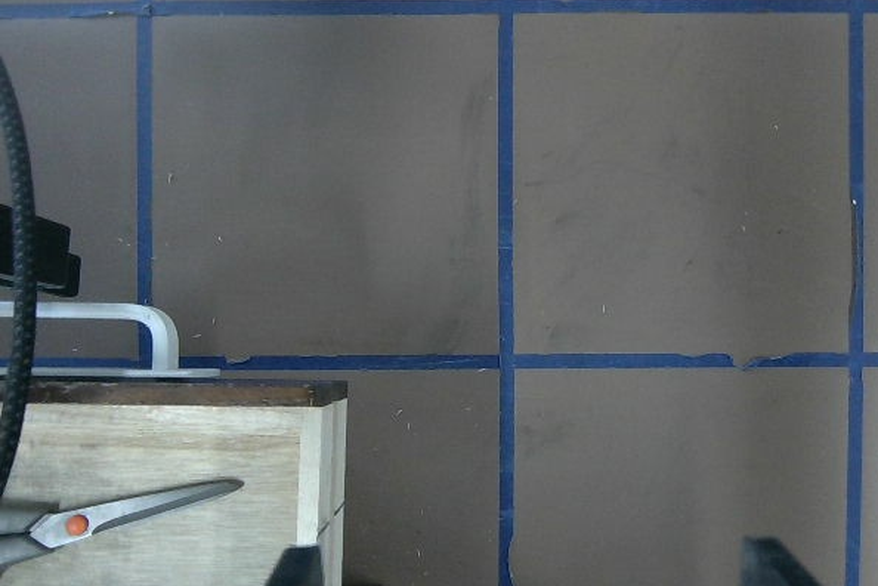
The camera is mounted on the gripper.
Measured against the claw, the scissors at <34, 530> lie left.
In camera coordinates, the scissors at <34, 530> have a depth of 13 inches.
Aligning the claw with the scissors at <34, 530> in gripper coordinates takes 9 inches to the left and 3 inches down.
